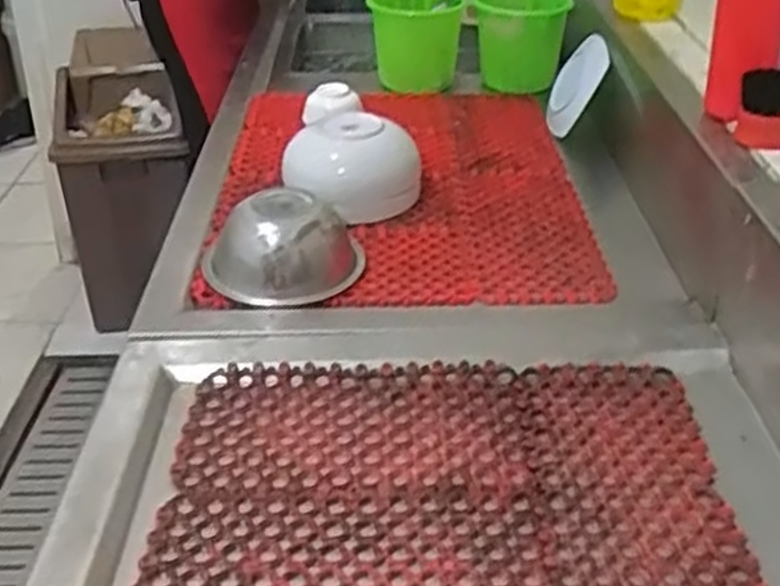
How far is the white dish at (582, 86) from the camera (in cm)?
134.5
